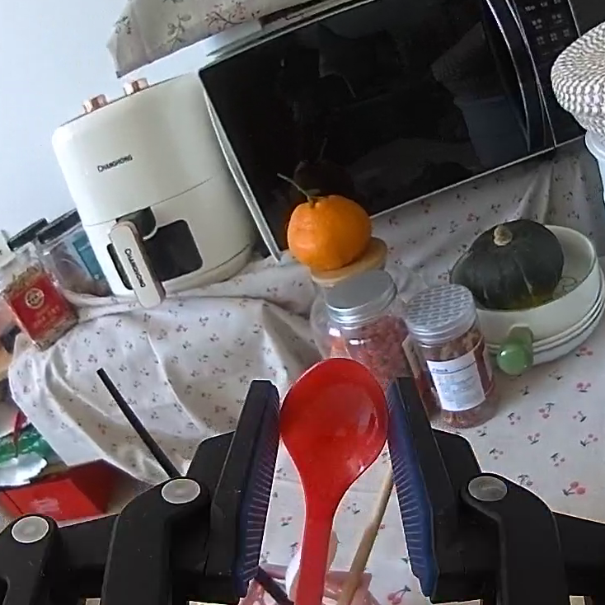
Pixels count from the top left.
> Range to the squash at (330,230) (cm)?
approximately 48 cm
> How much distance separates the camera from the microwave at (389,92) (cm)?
approximately 55 cm
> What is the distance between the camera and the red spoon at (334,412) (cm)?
approximately 12 cm
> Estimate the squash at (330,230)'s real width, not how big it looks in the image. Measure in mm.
approximately 82 mm
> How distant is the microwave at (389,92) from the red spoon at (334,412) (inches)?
approximately 19 in
